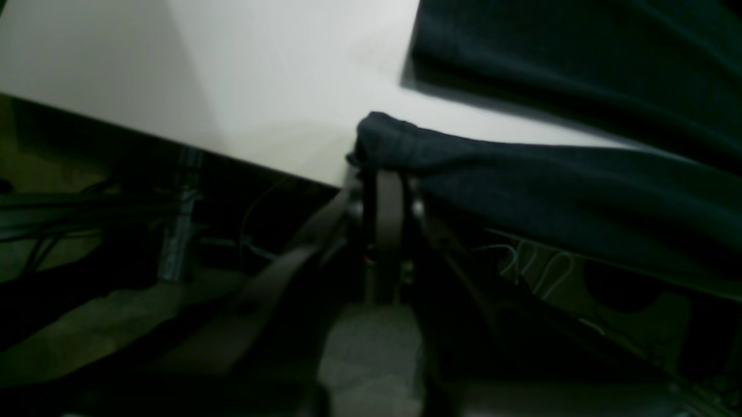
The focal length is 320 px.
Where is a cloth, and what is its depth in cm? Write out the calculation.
Pixel: (579, 185)
Endpoints: (542, 242), (568, 147)
Span in pixels = sqrt((568 - 542)**2 + (242 - 147)**2) = 98 px
Real span ~ 5.1 cm
Depth = focal length * real span / span in pixels = 320 * 5.1 / 98 = 16.7 cm
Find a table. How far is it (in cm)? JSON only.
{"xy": [261, 75], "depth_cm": 17.3}
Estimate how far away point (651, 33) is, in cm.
16.6
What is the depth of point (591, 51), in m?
0.169
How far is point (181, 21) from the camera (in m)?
0.172
